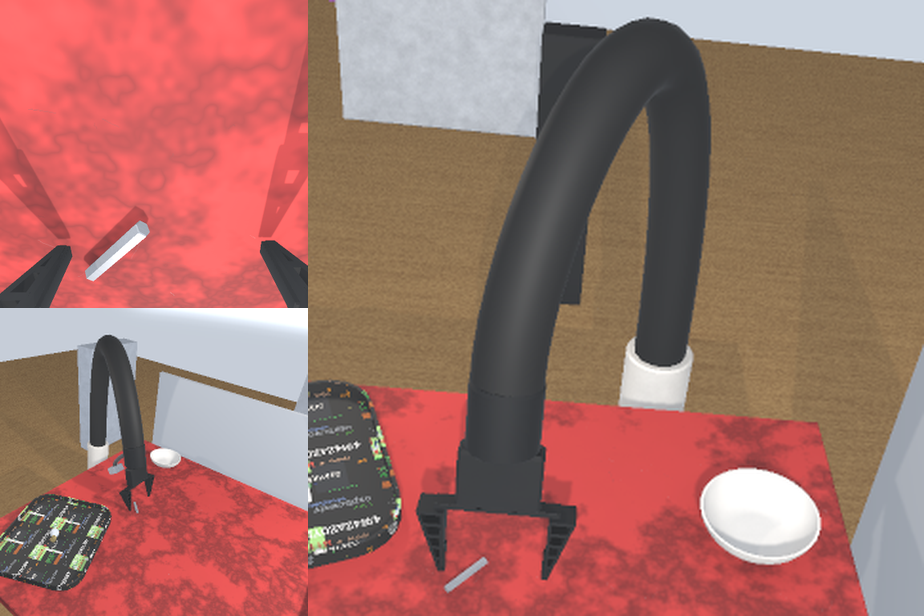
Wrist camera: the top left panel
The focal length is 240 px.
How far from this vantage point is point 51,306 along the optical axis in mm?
169

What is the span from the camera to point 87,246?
12.8 centimetres

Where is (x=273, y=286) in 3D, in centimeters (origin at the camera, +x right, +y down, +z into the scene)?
(7.4, 8.3, 14.7)

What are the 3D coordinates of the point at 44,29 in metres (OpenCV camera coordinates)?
(-0.032, -0.036, 0.070)

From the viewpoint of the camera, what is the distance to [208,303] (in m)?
0.162

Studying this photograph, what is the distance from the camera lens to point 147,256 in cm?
13.3

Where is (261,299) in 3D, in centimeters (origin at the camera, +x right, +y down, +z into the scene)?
(7.1, 9.6, 15.7)

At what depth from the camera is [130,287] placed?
152 millimetres

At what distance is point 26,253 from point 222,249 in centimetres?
10.8

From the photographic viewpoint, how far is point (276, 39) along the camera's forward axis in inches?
2.74

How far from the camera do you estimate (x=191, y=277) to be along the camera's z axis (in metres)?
0.144

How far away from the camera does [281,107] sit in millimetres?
81

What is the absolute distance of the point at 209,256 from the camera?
0.431 feet

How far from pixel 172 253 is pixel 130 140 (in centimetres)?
7.4
